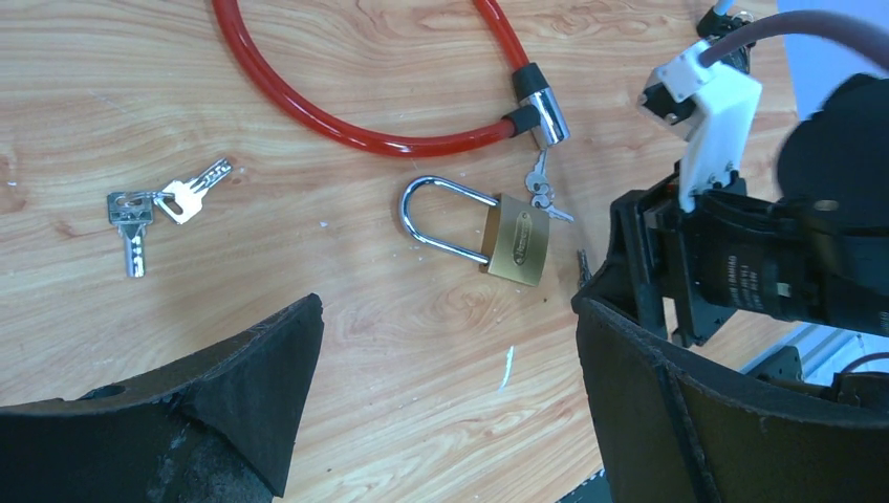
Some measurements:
> After exchanging the positions of the small silver key at (x=131, y=210) and the padlock, would the camera see the padlock as the more distant of the two?
no
> Imagine walking toward the camera from a point far beyond both objects along its line of sight. Which would you reach first, the padlock or the small silver key at (x=131, y=210)?
the padlock
> If a vertical line through the gripper splits the frame and I delete the piece holding the small silver key at (x=131, y=210), is it the right or left piece that gets deleted?
left
> If a sheet slid horizontally across the camera's lens and covered the small silver key at (x=131, y=210) before the padlock, which side did it come in from, left or right?
left
